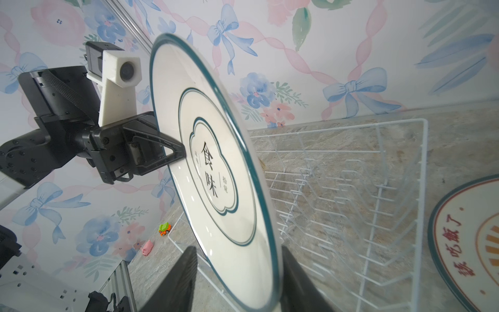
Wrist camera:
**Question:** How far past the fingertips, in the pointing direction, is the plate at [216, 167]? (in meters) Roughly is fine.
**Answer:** 0.06 m.

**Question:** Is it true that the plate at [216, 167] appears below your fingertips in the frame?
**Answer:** No.

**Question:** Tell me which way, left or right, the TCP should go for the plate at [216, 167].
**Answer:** Left.

